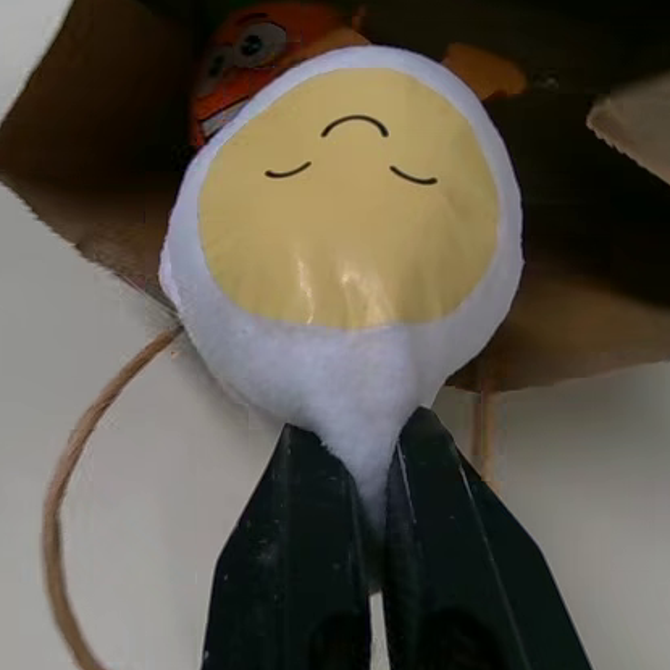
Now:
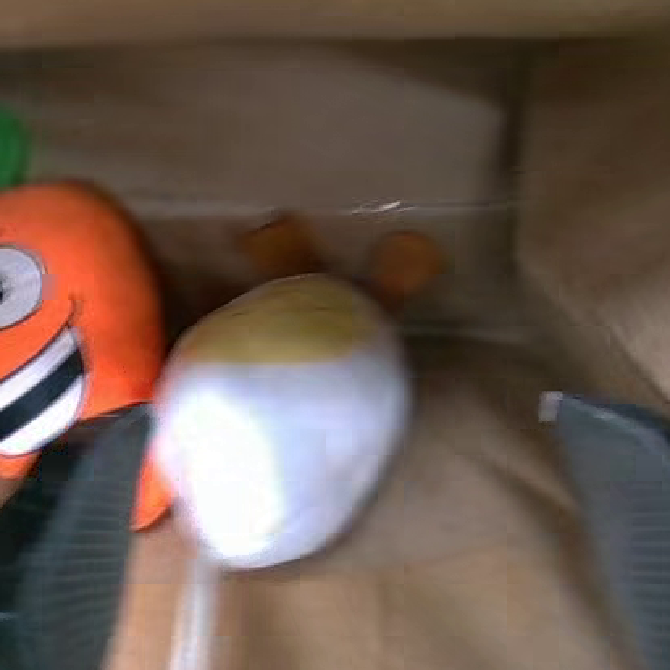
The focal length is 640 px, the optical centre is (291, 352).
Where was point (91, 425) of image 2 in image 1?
on the gripper
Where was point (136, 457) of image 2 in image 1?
on the gripper
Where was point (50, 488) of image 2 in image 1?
on the gripper
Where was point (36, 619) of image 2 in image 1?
on the gripper
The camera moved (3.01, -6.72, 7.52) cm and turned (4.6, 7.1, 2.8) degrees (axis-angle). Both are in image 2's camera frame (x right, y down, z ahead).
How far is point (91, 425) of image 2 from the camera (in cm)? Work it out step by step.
In image 1: it moves with the camera, so can't triangulate
Depth ≈ 9.0 cm
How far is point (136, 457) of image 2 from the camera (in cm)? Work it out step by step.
In image 1: it moves with the camera, so can't triangulate
Depth ≈ 9.9 cm
